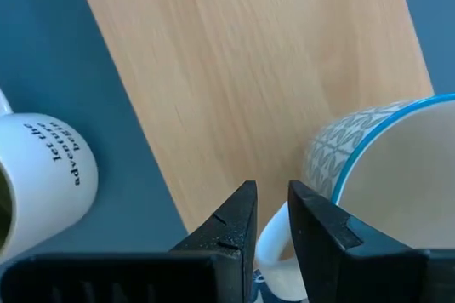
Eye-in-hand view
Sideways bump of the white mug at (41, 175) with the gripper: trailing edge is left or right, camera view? Right
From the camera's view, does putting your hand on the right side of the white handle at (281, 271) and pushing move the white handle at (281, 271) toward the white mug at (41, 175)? Yes
